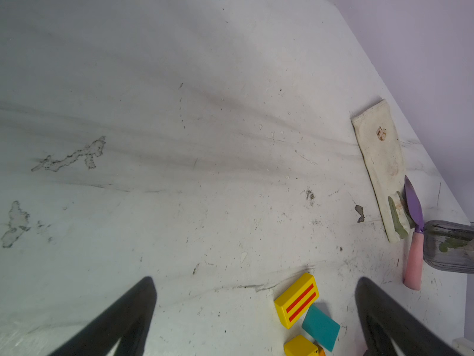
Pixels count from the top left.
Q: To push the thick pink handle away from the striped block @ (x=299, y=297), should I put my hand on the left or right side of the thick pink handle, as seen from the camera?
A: left
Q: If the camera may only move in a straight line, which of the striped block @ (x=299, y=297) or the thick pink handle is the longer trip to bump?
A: the thick pink handle
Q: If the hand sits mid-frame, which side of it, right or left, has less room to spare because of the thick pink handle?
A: right
